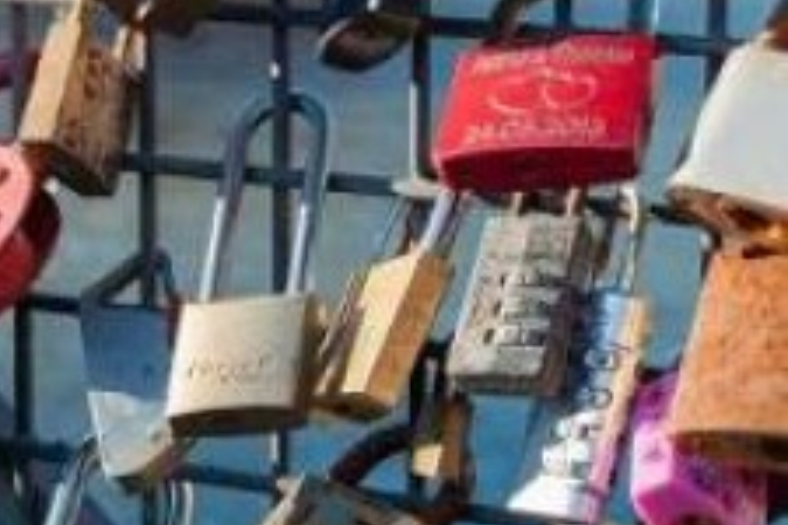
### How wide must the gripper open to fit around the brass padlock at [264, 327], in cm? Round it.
3 centimetres

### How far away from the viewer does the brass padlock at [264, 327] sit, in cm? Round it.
119 centimetres

